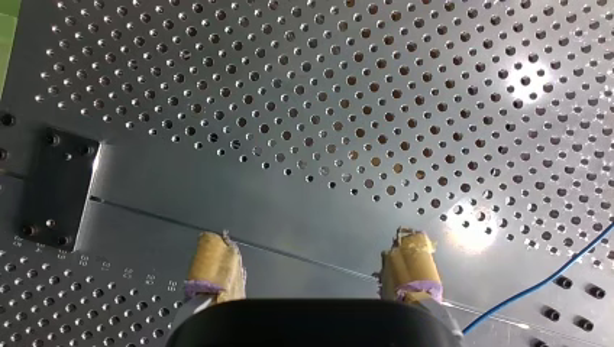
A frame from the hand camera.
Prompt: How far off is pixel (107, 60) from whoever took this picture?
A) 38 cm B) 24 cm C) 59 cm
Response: A) 38 cm

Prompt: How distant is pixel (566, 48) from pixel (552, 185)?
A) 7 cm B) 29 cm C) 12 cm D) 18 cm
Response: C) 12 cm

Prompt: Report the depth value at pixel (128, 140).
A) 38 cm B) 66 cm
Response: A) 38 cm

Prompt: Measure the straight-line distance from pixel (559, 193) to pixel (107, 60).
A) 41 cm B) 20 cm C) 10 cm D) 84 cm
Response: A) 41 cm

